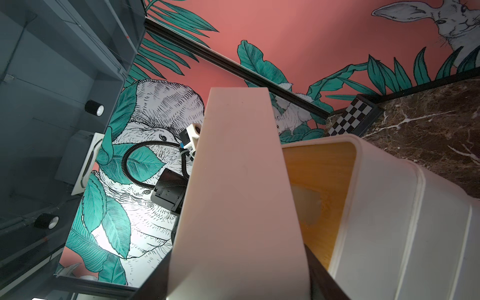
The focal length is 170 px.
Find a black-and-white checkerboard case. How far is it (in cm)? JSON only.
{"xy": [362, 113], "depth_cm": 63.4}
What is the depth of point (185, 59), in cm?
73.8
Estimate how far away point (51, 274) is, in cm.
62.1
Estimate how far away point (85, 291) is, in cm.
62.9
